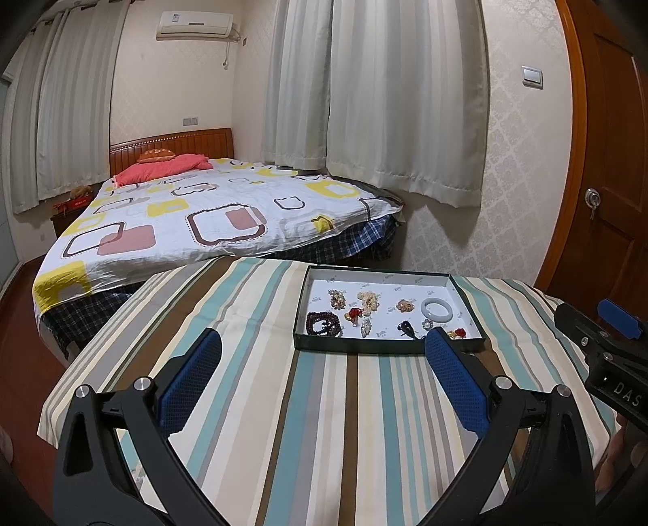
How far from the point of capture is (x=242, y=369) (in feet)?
1.08

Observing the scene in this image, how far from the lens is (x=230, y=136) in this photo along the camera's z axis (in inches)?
94.75

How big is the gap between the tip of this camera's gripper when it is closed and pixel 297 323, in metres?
0.28

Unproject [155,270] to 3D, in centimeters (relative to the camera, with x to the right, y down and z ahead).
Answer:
(-44.5, 2.5, 55.6)

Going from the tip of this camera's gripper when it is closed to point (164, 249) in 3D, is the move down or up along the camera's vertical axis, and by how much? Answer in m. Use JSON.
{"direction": "up", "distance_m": 0.068}

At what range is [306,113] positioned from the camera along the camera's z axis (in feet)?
4.14

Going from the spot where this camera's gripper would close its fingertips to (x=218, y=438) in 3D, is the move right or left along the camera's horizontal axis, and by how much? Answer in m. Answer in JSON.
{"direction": "left", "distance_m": 0.126}

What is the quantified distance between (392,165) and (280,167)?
91.3 centimetres

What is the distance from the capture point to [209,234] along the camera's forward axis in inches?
27.94

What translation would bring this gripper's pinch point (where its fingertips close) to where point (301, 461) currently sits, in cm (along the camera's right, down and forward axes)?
(-2.5, 19.2, 8.4)

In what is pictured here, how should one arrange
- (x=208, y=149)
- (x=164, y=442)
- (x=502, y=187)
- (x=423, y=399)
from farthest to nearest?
(x=208, y=149) → (x=502, y=187) → (x=423, y=399) → (x=164, y=442)

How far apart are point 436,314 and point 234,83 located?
9.689 feet

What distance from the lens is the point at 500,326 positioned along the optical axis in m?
0.42

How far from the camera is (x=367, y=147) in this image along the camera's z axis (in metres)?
1.08

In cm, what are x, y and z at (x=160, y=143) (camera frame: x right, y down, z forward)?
(-163.5, -118.7, 191.6)

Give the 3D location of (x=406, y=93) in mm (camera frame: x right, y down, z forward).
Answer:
(355, -721, 852)

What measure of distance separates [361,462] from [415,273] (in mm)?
418

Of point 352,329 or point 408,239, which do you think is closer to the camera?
point 352,329

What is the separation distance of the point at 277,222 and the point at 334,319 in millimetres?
514

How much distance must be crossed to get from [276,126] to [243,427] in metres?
1.74

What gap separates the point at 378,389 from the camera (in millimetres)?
313

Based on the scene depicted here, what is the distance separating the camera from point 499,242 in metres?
0.84

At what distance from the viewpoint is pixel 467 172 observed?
79.1cm

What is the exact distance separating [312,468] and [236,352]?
215mm

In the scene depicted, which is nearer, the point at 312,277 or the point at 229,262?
the point at 312,277

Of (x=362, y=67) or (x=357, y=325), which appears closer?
(x=357, y=325)

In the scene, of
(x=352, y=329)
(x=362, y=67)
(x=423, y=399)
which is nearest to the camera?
(x=423, y=399)
